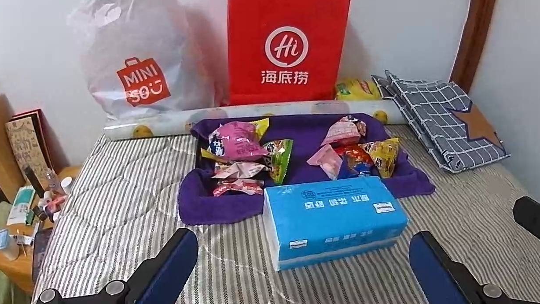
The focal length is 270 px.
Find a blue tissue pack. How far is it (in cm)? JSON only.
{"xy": [321, 221], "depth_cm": 28.0}
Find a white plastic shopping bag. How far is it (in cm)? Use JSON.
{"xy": [143, 64], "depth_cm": 40.1}
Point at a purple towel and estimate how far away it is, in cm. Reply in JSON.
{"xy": [199, 207], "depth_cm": 31.6}
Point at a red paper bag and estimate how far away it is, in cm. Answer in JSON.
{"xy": [284, 32], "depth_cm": 47.8}
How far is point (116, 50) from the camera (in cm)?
36.3
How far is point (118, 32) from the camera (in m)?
0.336
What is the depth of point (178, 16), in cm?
40.1
